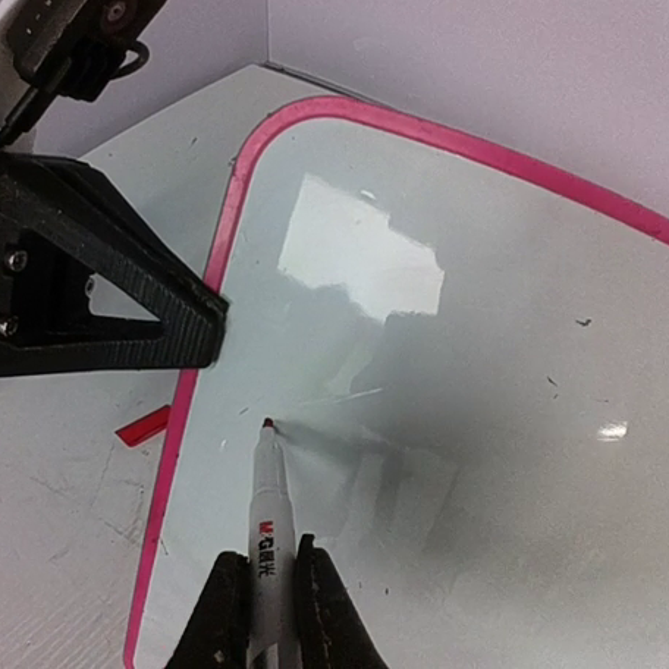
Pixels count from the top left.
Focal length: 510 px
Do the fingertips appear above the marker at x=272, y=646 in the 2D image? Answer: yes
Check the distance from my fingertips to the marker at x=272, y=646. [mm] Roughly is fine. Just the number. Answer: 32
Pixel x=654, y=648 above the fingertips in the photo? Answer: no
